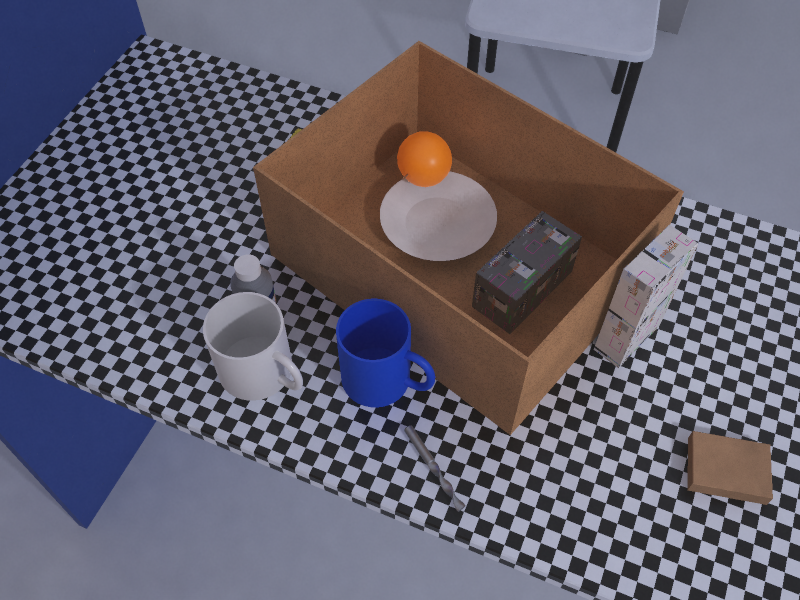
- Of the mug at pixel 377,340 and pixel 504,186, which has the smaller depth? Use a full sentence.
- Out of the mug at pixel 377,340 and pixel 504,186, closest to the camera is the mug at pixel 377,340.
- From the camera's point of view, how much farther is pixel 646,30 than the box at pixel 525,271, in cm? Roughly is fine. Use a full sentence.
- Along the depth axis, pixel 646,30 lies beyond the box at pixel 525,271 by 94 cm.
- How far from the plate at pixel 439,218 is the box at pixel 525,271, in cm? Roughly is fine. Use a full sentence.
- The vector from the box at pixel 525,271 to the plate at pixel 439,218 has a length of 19 cm.
- Please verify whether the lens is less than 60 cm from pixel 727,458.
- no
- Looking at this photo, is pixel 356,319 farther from the camera than pixel 432,213?
- no
- Tell me the distance from the viewpoint to the plate at pixel 439,218. Answer in cm. Roughly is fine. Use a full sentence.
- The plate at pixel 439,218 sits 116 cm from the camera.
- What is the distance between the camera and pixel 401,197, in cm? Roughly is fine. Use a full sentence.
- Relative to the camera, pixel 401,197 sits at a depth of 117 cm.
- Camera-to-pixel 5,547 range, in cm? Roughly is fine. Use a full sentence.
- The scene depth at pixel 5,547 is 175 cm.
